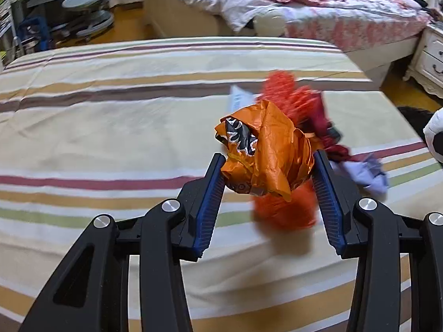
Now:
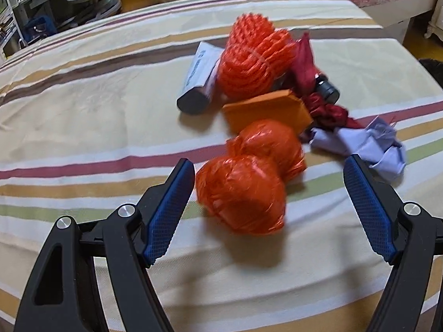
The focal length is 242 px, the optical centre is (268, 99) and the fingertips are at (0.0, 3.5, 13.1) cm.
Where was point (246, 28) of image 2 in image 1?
[280, 82]
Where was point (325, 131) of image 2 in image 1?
[335, 163]
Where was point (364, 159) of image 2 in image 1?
[360, 182]
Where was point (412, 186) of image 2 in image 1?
[393, 201]
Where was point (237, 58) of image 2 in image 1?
[277, 107]
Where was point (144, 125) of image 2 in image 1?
[191, 150]
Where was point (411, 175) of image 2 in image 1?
[393, 194]
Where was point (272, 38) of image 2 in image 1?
[299, 93]
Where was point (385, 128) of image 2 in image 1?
[375, 161]
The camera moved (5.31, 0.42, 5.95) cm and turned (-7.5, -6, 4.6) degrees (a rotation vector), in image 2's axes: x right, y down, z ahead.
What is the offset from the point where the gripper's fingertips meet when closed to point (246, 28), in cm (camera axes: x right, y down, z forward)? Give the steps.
Same point in image 1: (280, 82)
Lens distortion: small
With the camera's turn undone = (280, 82) rotated by (7.5, 6, -4.6) degrees = (303, 47)
Shift in x = 303 - 246 = 57 px
Pixels from centre = 303 - 268 = 35 px
Depth = (focal length * move right - pixels from centre * move ahead) / shift = (242 * 5.31 - 35 * 5.95) / 57 = (1285.02 - 208.25) / 57 = 1076.77 / 57 = 18.9 cm
Right of the camera ~ -1.8 cm
Down from the camera ~ -5.8 cm
Offset = (right, down, depth) - fingertips = (-1.8, -5.8, 18.9) - (0.0, 3.5, 13.1) = (-1.8, -9.3, 5.8) cm
Between the fingers? no
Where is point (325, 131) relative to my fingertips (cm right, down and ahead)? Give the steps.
Same point in image 1: (335, 163)
Lens distortion: too large to triangulate
Estimated depth ~ 16.2 cm
Right of the camera = (x - centre x) * depth / focal length = (325 - 268) * 16.2 / 242 = 3.8 cm
Down from the camera = (y - centre y) * depth / focal length = (131 - 99) * 16.2 / 242 = 2.1 cm
Offset = (right, down, depth) - fingertips = (3.8, 2.1, 16.2) - (0.0, 3.5, 13.1) = (3.8, -1.4, 3.1) cm
Between the fingers? no
